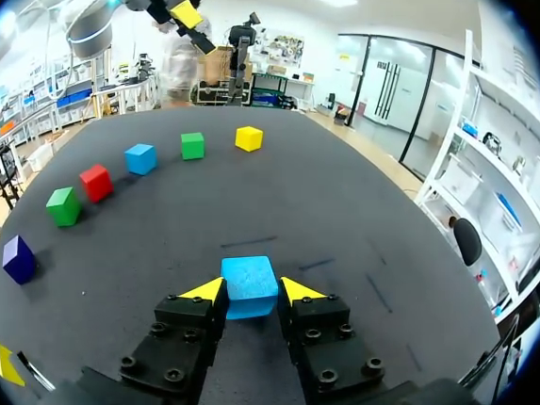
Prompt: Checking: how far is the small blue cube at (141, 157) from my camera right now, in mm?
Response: 210 mm

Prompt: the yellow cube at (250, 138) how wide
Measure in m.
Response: 0.042 m

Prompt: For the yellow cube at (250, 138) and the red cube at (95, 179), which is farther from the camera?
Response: the yellow cube

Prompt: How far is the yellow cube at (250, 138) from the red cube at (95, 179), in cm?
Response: 22.4 cm

